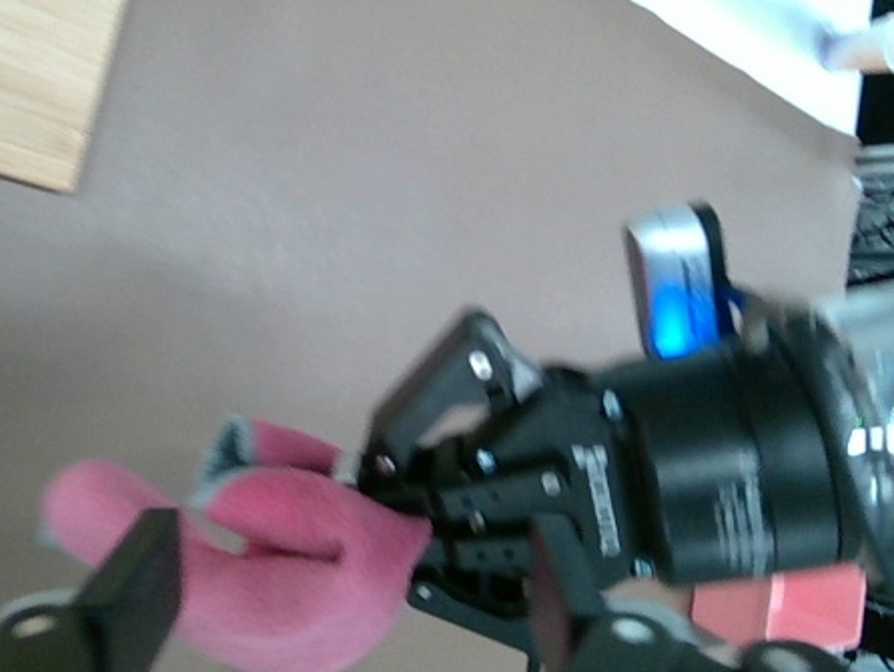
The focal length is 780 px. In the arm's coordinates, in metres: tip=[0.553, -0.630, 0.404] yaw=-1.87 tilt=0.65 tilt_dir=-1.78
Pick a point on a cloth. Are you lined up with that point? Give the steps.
Cloth: pixel (301, 580)
Spot straight below the gripper: (236, 501)
Gap right in the picture ≈ 0.008 m
Gap up in the picture ≈ -0.017 m
Picture right, in the arm's axes = (cos(yaw), sin(yaw)) = (cos(-1.87), sin(-1.87)) = (-0.295, -0.956)
Picture up, in the arm's axes = (-sin(yaw), cos(yaw)) = (0.956, -0.295)
Move = gap right * picture right + gap up * picture up = 0.008 * (-0.295, -0.956) + (-0.017) * (0.956, -0.295) = (-0.019, -0.003) m
Goal = tip + move = (0.553, -0.630) + (-0.019, -0.003) = (0.534, -0.633) m
Length of the move = sqrt((-0.019)^2 + (-0.003)^2) = 0.019 m
Lined up (within 0.02 m)? 0.019 < 0.02, so yes
